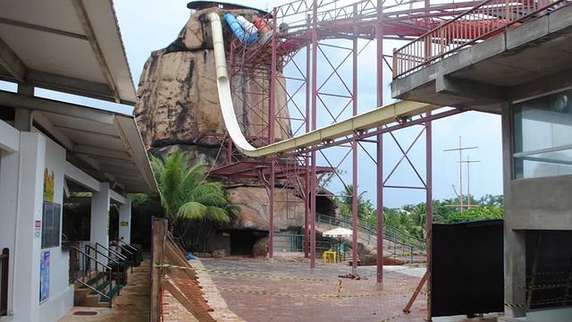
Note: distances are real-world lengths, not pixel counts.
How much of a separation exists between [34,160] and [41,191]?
58cm

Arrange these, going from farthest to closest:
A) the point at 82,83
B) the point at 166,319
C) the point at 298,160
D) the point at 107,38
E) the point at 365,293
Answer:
the point at 298,160
the point at 365,293
the point at 166,319
the point at 82,83
the point at 107,38

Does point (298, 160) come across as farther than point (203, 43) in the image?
No

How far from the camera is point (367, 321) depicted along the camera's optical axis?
433 inches

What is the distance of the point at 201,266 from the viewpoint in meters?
23.1

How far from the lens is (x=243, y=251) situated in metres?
36.4

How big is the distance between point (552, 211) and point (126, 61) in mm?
6737

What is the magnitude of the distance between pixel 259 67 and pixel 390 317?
27.3 meters

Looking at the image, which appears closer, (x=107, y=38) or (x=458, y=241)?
(x=107, y=38)

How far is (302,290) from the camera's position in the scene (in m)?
16.0

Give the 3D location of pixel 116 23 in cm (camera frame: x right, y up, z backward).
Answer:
(-170, 138, -550)

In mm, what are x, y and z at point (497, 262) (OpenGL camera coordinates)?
(4280, -2054, -11070)

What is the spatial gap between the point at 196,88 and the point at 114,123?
33019 mm

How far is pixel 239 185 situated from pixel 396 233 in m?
10.8

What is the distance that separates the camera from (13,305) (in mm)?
7547

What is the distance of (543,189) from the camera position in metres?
8.89

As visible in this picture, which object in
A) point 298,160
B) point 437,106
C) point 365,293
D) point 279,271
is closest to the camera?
point 437,106

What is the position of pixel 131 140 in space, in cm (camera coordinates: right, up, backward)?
(-299, 39, -1061)

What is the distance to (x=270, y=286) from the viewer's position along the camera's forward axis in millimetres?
16688

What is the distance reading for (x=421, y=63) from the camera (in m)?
9.57

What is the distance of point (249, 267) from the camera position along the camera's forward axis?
24.0m

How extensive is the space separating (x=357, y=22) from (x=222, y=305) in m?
13.2

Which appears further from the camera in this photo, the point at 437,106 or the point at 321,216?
the point at 321,216
